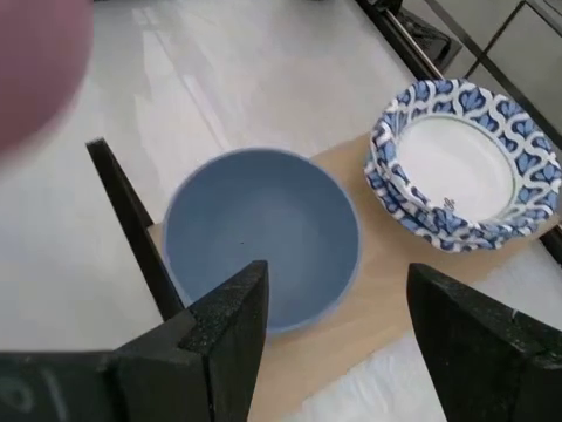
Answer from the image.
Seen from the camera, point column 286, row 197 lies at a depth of 0.326 m.
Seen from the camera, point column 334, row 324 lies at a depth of 0.334 m.
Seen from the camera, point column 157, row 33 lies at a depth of 0.517 m.
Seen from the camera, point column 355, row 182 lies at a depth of 0.395 m.
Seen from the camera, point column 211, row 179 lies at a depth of 0.302 m.
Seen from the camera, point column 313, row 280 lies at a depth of 0.293 m.
